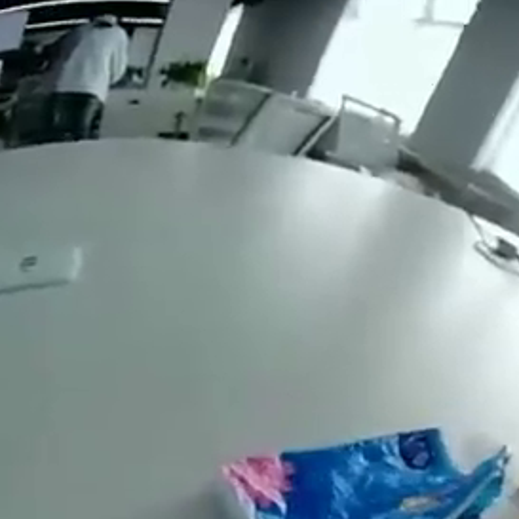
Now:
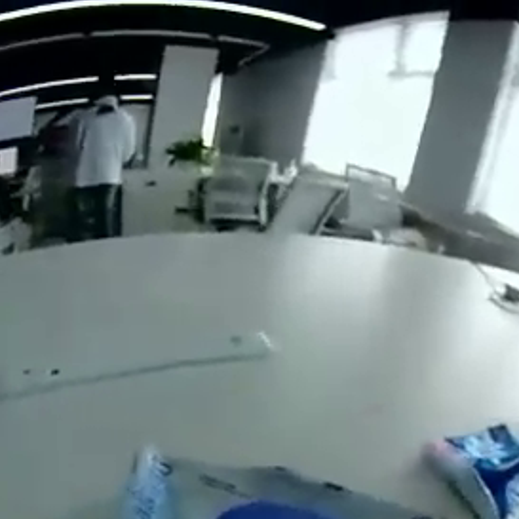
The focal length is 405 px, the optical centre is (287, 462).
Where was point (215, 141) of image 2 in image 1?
[223, 71]
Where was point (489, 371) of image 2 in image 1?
[443, 333]
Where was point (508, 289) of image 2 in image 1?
[501, 244]
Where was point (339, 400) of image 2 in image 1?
[118, 360]
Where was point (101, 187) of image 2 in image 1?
[78, 97]
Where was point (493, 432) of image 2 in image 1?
[409, 447]
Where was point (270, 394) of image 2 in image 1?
[13, 349]
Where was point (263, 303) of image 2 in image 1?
[121, 212]
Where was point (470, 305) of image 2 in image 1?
[445, 247]
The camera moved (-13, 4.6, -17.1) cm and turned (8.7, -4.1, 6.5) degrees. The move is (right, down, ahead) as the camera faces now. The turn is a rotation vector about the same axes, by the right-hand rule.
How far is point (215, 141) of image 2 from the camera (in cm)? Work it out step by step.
Same point in image 1: (223, 71)
Lens distortion: too large to triangulate
Estimated depth ≈ 411.8 cm
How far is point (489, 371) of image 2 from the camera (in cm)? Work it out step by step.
Same point in image 1: (443, 333)
Lens distortion: too large to triangulate
Estimated depth ≈ 50.7 cm
